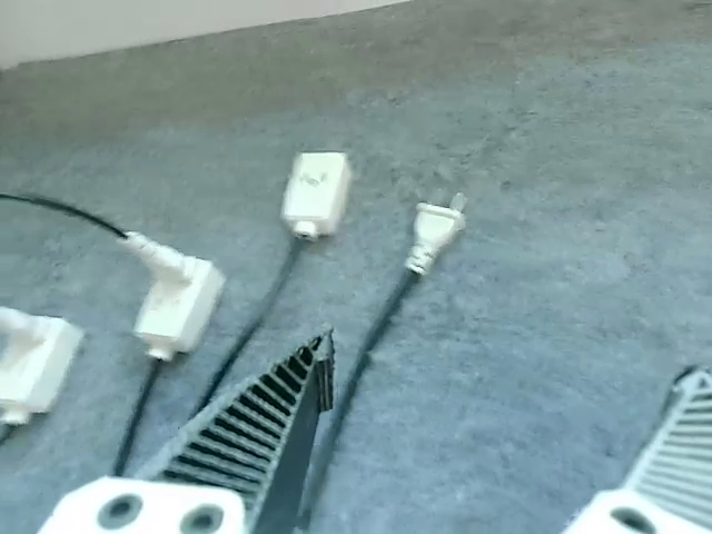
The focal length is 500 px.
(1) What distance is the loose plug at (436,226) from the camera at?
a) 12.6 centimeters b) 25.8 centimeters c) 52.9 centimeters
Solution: b)
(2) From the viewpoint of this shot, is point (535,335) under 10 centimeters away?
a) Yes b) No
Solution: b)
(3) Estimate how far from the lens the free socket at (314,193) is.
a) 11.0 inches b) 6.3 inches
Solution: a)
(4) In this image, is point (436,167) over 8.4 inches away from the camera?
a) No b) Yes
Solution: b)
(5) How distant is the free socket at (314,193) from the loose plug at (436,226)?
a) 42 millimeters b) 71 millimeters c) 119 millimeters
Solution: b)
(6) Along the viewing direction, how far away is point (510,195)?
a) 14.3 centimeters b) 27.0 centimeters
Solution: b)
